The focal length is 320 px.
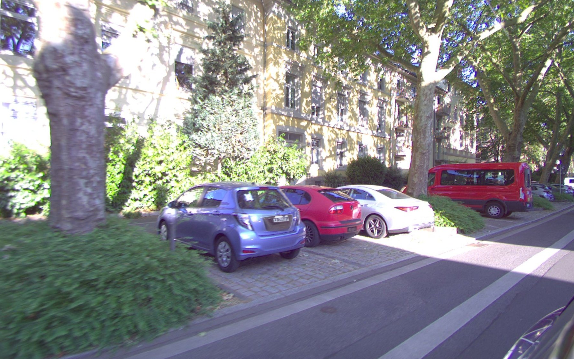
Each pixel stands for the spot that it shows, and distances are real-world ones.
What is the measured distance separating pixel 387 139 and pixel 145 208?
2535 centimetres

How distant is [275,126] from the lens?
66.4 ft

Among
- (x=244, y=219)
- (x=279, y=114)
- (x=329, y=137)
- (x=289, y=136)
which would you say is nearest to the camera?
(x=244, y=219)

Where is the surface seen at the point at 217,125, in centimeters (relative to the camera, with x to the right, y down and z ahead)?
(-298, -222, 1351)

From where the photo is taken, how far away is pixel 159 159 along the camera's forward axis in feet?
39.2

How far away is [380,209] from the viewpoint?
8818 millimetres

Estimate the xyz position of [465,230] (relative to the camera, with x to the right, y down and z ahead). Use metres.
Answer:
(5.65, 1.57, 10.34)

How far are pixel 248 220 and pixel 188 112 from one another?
42.6ft

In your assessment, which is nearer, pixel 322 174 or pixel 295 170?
pixel 295 170

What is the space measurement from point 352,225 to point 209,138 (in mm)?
7872

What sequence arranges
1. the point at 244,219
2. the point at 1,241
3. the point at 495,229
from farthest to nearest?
the point at 495,229
the point at 244,219
the point at 1,241

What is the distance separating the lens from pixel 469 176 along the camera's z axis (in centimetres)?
1544

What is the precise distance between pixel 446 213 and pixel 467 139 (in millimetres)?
43880

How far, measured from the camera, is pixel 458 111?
4490 centimetres

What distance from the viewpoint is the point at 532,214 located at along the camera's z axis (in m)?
16.4

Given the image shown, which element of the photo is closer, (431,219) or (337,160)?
(431,219)

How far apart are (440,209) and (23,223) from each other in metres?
10.9

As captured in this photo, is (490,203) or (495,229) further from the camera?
(490,203)

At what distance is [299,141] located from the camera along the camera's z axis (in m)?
22.1

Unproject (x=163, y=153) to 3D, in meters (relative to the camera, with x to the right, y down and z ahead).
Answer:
(-4.82, -0.98, 12.19)

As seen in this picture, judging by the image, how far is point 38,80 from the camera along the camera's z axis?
3.91m

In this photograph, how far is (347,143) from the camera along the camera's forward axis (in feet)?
88.1

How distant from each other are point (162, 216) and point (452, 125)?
1748 inches
